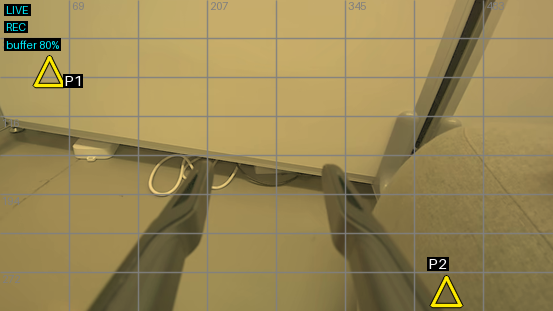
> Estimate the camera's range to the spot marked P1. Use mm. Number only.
578
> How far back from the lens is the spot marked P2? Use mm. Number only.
173
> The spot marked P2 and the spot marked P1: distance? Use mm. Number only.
774
